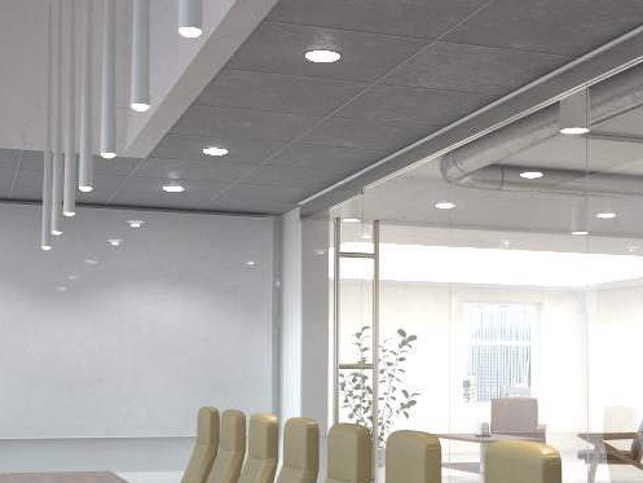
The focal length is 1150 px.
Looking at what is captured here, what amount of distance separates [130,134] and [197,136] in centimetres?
68

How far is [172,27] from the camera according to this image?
7.65 m

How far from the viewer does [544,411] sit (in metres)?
7.03

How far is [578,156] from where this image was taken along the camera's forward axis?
680 centimetres

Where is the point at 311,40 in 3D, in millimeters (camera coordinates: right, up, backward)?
(-54, 1118, -6553)

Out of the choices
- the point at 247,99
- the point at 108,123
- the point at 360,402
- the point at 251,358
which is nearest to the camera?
the point at 108,123

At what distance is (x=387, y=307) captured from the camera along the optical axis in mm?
9795

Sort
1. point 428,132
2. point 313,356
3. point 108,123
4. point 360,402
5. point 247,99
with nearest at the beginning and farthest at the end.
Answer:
point 108,123 → point 247,99 → point 428,132 → point 360,402 → point 313,356

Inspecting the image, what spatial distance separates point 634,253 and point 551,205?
101 cm

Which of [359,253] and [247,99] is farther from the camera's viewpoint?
[359,253]

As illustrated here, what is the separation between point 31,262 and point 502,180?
6.30 metres

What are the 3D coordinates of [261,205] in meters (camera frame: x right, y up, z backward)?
(-0.64, 0.39, -12.63)

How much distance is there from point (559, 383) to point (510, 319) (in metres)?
0.79

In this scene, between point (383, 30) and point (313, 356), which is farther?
point (313, 356)

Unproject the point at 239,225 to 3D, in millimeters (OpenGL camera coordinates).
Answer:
(-914, 169, -13069)

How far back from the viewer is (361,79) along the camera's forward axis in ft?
24.1

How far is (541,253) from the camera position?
7183 millimetres

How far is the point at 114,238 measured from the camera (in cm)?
1264

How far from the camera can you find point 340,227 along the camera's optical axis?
11131 mm

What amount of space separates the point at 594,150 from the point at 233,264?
22.6ft

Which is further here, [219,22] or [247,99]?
[247,99]

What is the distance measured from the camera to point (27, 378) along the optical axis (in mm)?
12196

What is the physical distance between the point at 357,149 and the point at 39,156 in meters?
2.75
